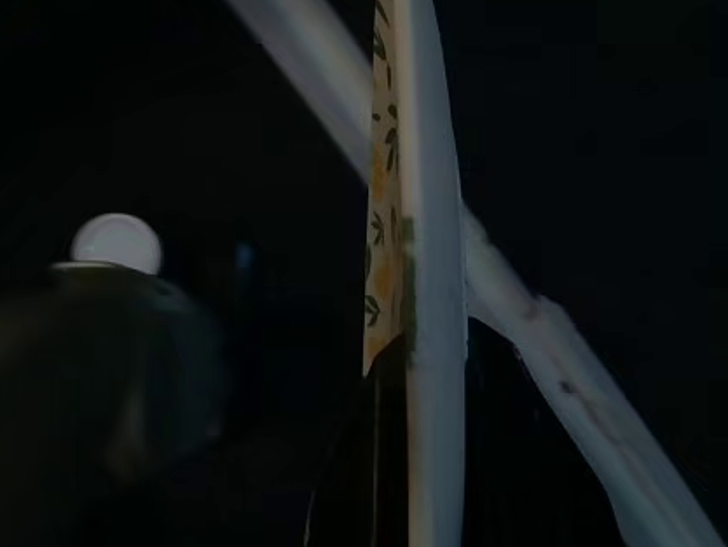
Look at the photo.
* **closer one (the spot at pixel <416, 329>, the spot at pixel <334, 49>):** spot at pixel <416, 329>
* **farther from camera (the spot at pixel <709, 488> vs the spot at pixel <472, 350>):** spot at pixel <709, 488>
* **farther from lens, the spot at pixel <458, 512> or the spot at pixel <138, 242>:** spot at pixel <138, 242>
* **the spot at pixel <439, 484> depth (m):** 0.07
